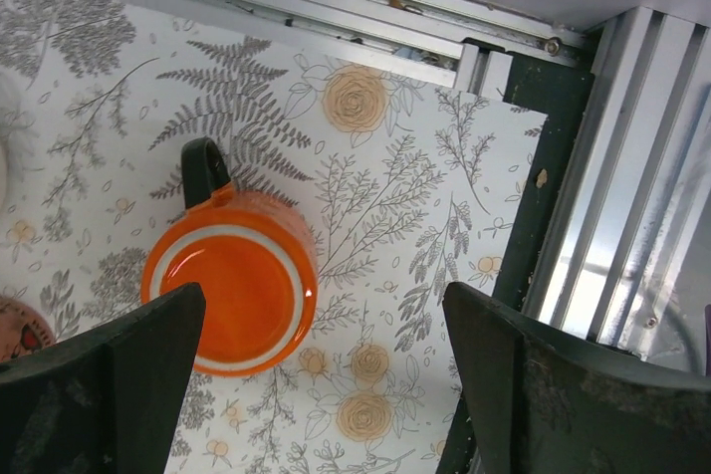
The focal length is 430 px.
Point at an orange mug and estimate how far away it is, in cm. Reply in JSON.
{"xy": [238, 247], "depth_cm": 19.4}
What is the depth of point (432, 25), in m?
0.283
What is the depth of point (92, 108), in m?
0.261
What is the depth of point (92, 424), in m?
0.080
